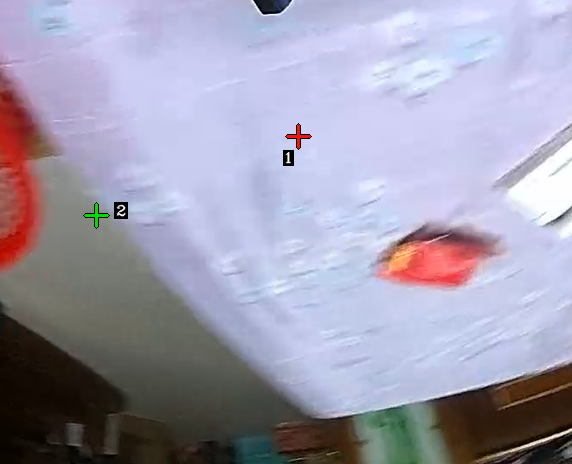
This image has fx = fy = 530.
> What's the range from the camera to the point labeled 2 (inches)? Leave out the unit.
63.5
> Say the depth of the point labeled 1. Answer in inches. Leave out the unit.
11.0
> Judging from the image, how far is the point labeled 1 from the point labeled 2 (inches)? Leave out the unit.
57.7
